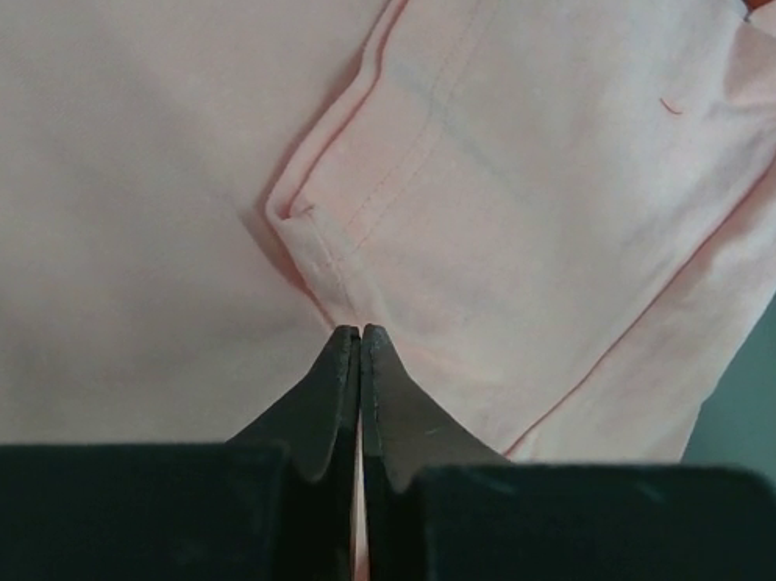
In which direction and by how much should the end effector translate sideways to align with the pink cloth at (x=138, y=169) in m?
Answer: 0.050 m to the left
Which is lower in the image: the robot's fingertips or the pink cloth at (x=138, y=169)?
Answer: the robot's fingertips
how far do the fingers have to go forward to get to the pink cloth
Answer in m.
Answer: 0.022 m
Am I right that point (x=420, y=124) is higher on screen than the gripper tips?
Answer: yes
